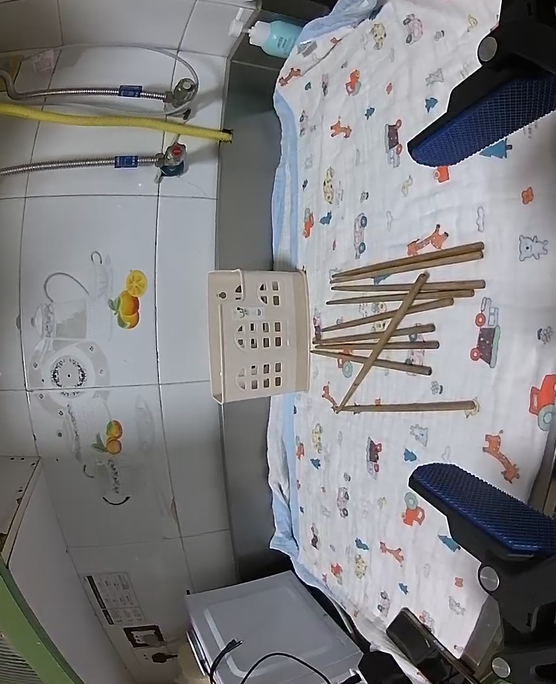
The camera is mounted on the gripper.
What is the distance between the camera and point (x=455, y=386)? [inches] Looks like 12.2 inches.
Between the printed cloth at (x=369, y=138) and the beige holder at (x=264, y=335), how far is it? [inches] My estimate is 12.1 inches.
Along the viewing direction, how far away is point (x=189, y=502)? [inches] That's 26.0 inches.
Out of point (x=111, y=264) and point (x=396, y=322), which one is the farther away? Point (x=111, y=264).
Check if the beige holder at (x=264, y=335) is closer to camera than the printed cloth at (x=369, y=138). no
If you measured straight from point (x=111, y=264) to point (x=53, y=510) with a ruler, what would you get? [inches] Roughly 18.7 inches in a straight line.
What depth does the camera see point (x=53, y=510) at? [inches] The depth is 21.6 inches.
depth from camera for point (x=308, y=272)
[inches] Approximately 21.7 inches.
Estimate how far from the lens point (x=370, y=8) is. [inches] 12.8 inches from the camera.
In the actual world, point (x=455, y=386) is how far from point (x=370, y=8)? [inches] I'd say 19.4 inches.
